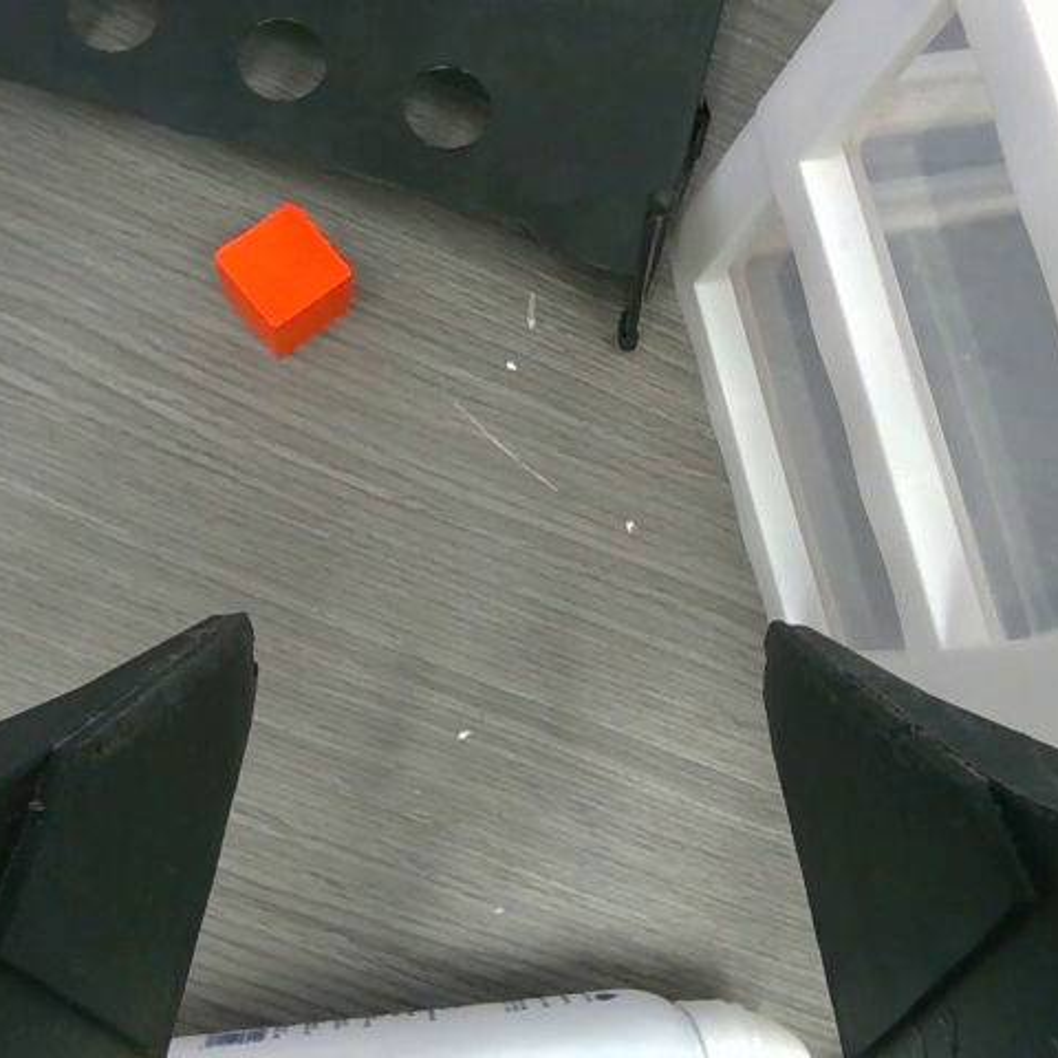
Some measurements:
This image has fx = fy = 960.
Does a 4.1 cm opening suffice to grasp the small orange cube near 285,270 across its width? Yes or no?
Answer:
Yes
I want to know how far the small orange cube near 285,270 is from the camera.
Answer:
235 mm
